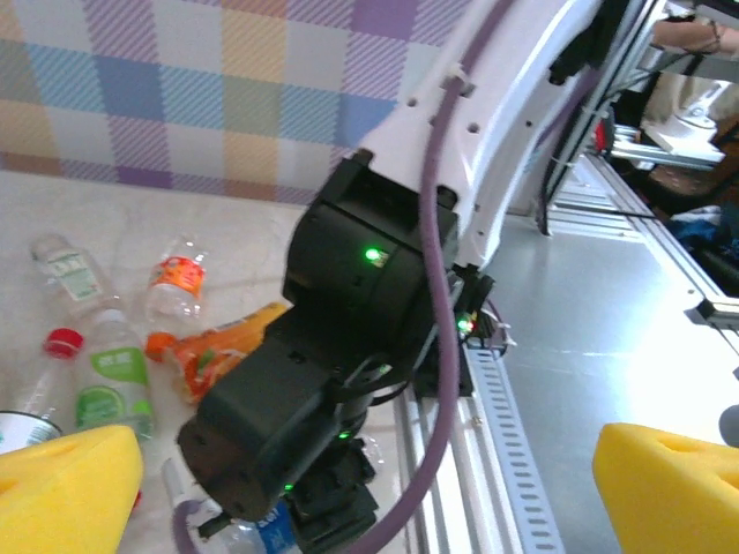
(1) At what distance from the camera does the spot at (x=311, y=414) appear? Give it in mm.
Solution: I'd say 210 millimeters.
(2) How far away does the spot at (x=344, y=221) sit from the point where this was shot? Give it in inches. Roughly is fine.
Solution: 8 inches, roughly.
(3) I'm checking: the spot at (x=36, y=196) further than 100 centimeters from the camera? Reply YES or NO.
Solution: NO.
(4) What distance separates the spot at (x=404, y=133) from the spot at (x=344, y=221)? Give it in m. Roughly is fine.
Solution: They're about 0.05 meters apart.
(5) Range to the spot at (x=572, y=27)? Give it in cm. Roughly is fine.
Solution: 25 centimeters or so.
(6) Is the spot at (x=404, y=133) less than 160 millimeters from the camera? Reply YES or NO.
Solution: NO.
